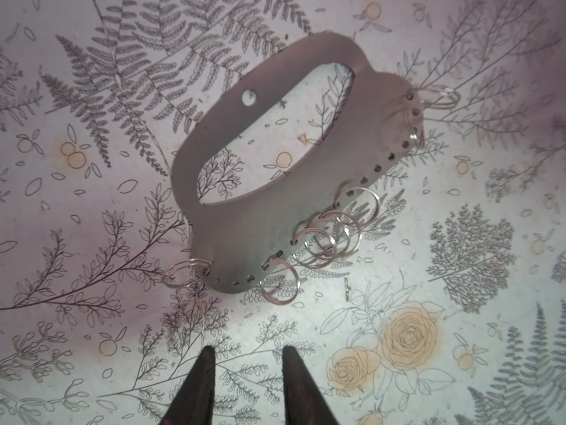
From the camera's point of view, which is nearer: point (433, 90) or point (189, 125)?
Going with point (189, 125).
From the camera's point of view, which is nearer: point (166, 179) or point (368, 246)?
Going with point (166, 179).
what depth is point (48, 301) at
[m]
It's roughly 0.106 m from the lens.
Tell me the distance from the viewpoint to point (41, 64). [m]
I'd say 0.102 m.
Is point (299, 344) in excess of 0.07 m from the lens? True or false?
true
